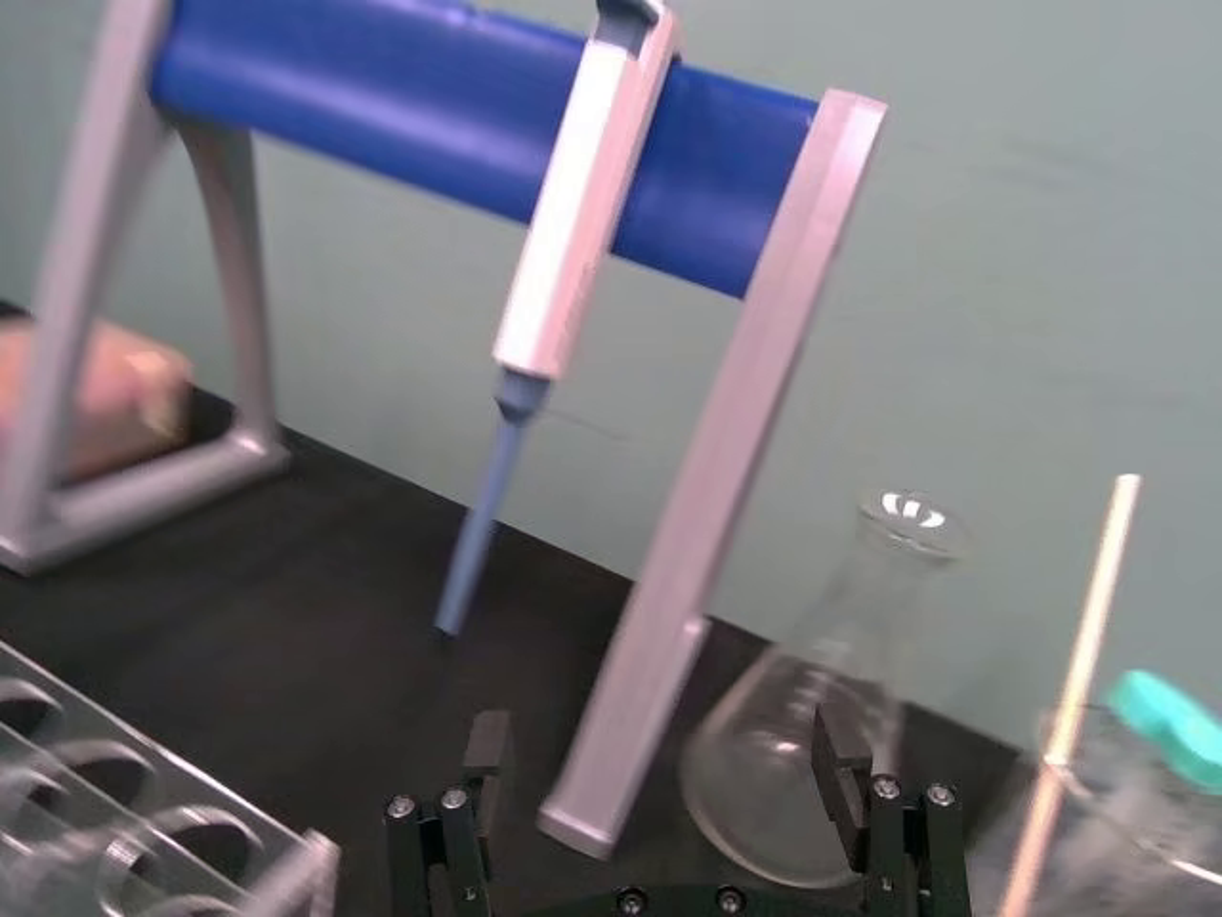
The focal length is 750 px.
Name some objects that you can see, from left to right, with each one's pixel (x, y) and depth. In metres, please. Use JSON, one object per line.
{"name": "pink object", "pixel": [132, 392], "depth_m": 0.417}
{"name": "white pipette", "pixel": [625, 62], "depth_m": 0.224}
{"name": "blue pipette stand", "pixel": [741, 190], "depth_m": 0.249}
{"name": "glass erlenmeyer flask", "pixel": [747, 776], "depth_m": 0.282}
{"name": "wooden stick", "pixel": [1026, 868], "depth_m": 0.252}
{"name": "glass beaker", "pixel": [1137, 830], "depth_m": 0.242}
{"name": "teal plastic cap", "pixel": [1184, 732], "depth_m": 0.236}

